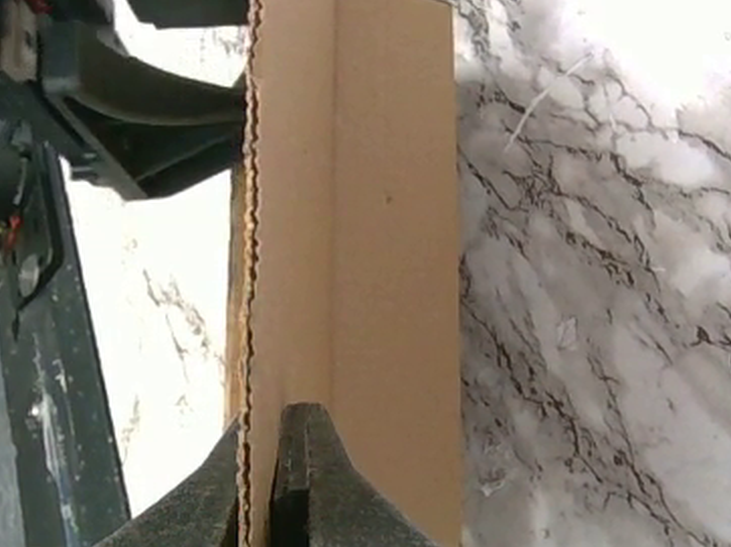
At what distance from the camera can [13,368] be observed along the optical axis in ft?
1.880

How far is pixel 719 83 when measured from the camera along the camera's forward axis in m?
0.241

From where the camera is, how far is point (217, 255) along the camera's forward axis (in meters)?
0.412

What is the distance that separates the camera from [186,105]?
268 mm

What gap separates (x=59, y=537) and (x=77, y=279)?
0.167 meters

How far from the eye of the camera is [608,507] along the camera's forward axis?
241 millimetres

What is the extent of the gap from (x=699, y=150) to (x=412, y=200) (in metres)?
0.090

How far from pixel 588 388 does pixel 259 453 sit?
0.177 m

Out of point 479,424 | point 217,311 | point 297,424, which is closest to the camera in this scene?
point 297,424

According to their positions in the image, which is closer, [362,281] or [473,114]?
[362,281]

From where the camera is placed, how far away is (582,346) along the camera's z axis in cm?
25.7

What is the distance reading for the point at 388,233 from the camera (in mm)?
215

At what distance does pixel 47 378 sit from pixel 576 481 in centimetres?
39.8

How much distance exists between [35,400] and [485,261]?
38.1 centimetres

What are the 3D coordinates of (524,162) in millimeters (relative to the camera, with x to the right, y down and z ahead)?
(55, -39, 285)

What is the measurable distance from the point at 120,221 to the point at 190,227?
0.084m

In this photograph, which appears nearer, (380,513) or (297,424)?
(380,513)

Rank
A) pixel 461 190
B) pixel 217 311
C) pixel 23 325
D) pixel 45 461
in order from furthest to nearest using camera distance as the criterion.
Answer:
pixel 23 325 → pixel 45 461 → pixel 217 311 → pixel 461 190

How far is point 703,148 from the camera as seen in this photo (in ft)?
0.790

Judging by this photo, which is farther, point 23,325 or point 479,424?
point 23,325

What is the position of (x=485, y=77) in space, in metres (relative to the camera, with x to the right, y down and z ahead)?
(0.044, -0.073, 0.304)

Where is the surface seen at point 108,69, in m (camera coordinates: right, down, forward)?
(-0.078, -0.061, 0.238)

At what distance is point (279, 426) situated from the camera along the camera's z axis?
0.387 ft
